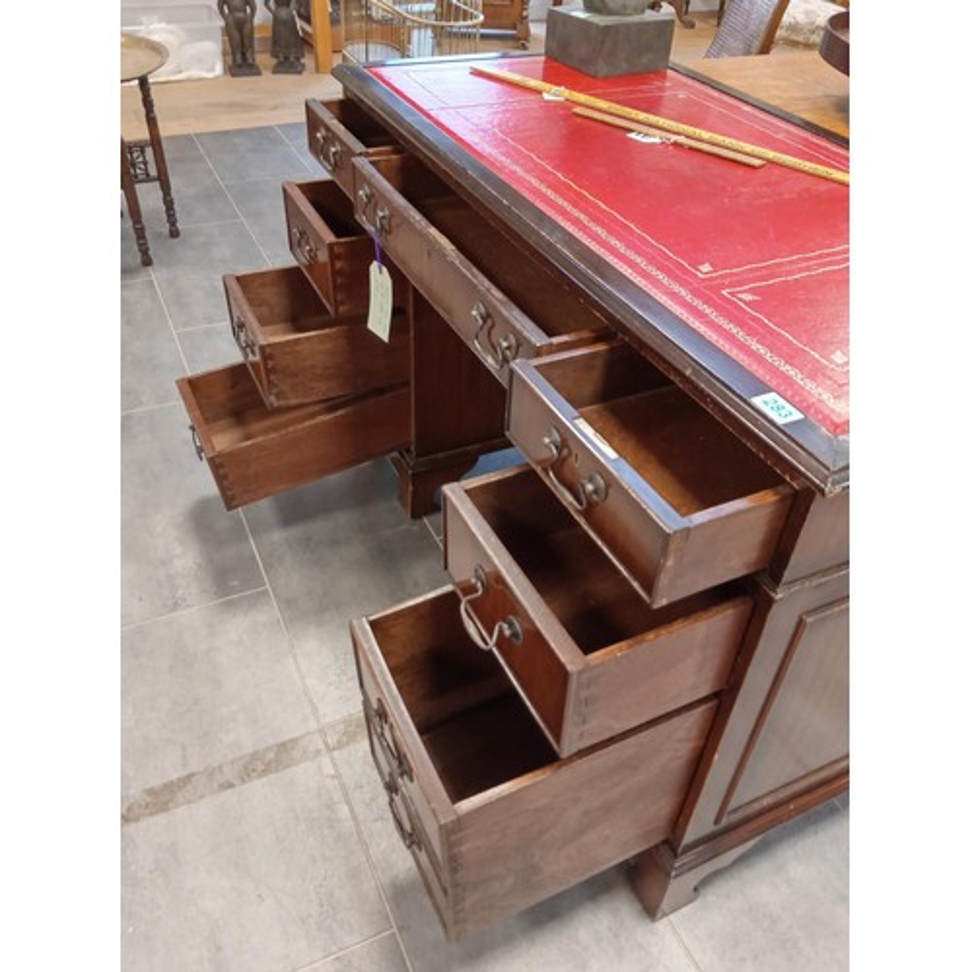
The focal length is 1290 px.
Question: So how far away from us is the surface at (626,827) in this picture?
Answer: The surface at (626,827) appears at a camera distance of 1.98 meters.

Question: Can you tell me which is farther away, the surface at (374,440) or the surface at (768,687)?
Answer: Comparing the surface at (374,440) with the surface at (768,687), the object at greater depth is the surface at (374,440).

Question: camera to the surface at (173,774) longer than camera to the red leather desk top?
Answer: yes

